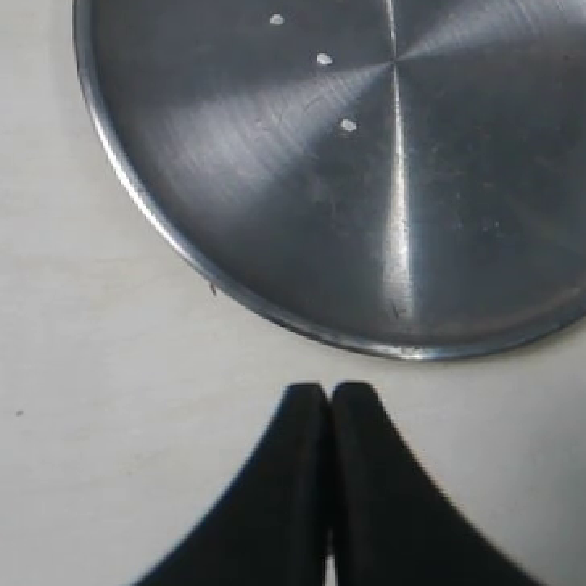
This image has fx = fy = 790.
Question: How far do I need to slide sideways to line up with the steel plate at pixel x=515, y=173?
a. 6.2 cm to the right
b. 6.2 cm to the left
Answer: a

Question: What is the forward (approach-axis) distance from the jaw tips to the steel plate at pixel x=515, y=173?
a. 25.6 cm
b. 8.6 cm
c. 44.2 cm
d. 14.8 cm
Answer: d

